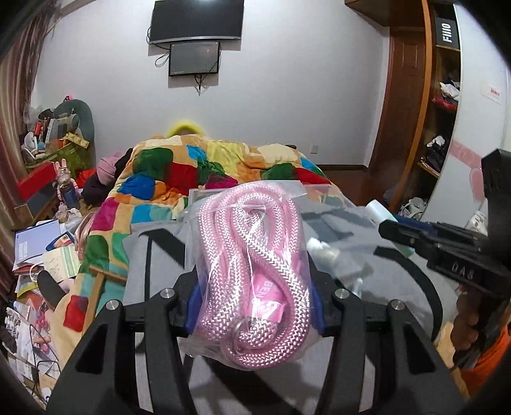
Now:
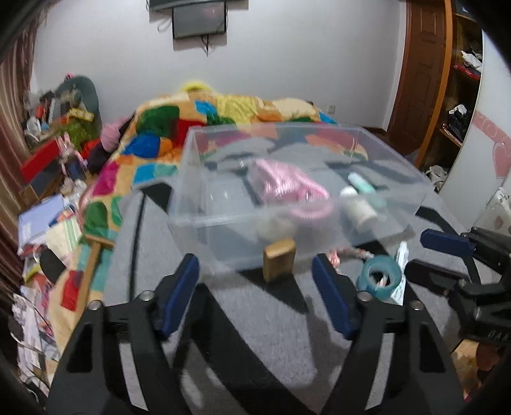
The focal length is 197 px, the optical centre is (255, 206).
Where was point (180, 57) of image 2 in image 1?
[174, 94]
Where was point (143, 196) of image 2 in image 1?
[149, 240]
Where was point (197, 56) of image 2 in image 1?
[190, 95]
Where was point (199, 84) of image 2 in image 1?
[190, 123]
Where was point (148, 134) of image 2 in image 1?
[144, 176]
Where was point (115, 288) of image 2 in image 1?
hidden
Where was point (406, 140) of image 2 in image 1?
[387, 174]
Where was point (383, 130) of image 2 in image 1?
[364, 166]
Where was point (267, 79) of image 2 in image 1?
[254, 120]
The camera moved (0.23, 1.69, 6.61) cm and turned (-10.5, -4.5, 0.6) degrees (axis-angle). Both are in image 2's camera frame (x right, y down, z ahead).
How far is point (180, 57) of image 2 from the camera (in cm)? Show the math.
Match in image 1: (174, 94)
Lens distortion: too large to triangulate
Depth ~ 110.8 cm
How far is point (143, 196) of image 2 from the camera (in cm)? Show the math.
Match in image 1: (149, 240)
Lens distortion: too large to triangulate
Depth ~ 24.0 cm
